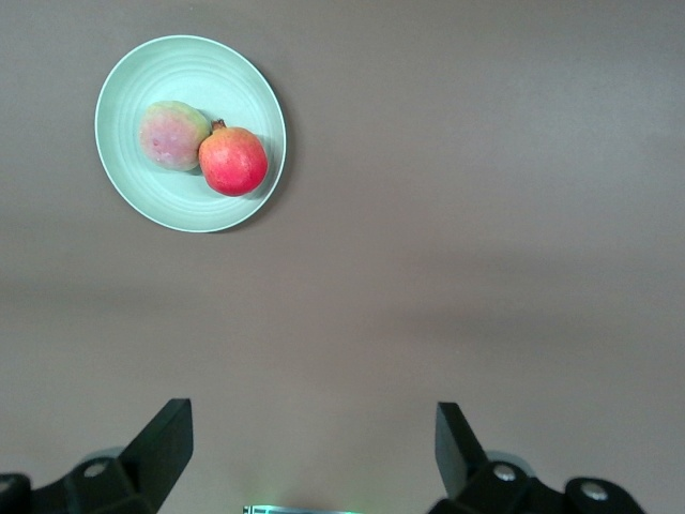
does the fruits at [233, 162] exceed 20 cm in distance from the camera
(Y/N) Y.
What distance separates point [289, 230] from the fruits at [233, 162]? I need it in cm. They're about 12.6 cm apart.
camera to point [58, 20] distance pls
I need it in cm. 48.3 cm or so.
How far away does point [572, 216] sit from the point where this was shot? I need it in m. Around 0.545 m.
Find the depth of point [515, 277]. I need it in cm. About 56.5 cm from the camera.
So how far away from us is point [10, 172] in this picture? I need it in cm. Roughly 52.6 cm.
